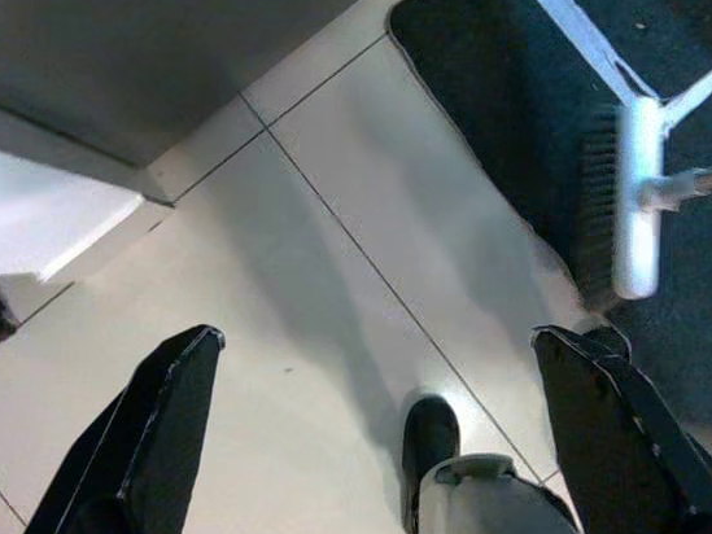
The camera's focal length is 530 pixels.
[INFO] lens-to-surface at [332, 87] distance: 0.641 m
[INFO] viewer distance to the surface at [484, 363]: 0.648 m
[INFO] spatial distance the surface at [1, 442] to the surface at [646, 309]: 0.796 m
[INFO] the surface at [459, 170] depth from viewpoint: 0.641 m
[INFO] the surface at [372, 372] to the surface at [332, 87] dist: 0.351 m
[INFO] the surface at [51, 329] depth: 0.628 m
